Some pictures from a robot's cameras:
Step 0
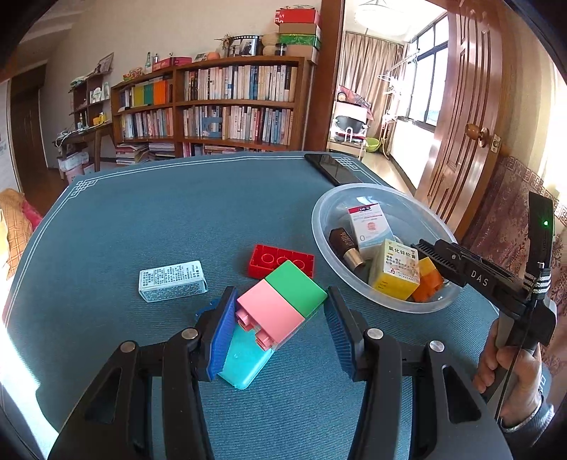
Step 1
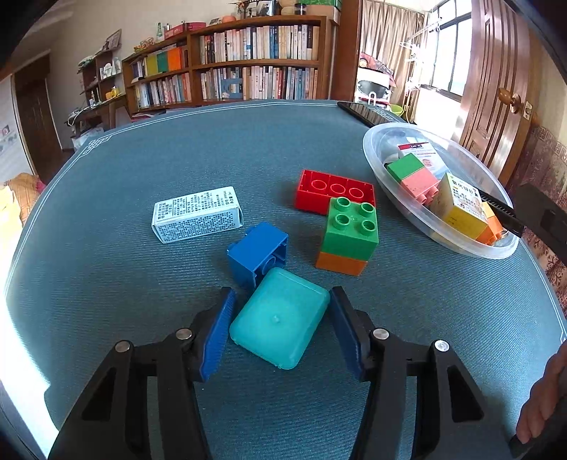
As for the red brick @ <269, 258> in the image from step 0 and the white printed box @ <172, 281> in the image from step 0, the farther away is the red brick.
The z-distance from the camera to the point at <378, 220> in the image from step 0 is 0.257 meters.
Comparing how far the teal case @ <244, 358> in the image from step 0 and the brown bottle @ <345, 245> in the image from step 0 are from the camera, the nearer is the teal case.
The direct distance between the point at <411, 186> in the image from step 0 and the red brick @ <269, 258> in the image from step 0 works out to 3.082 meters.
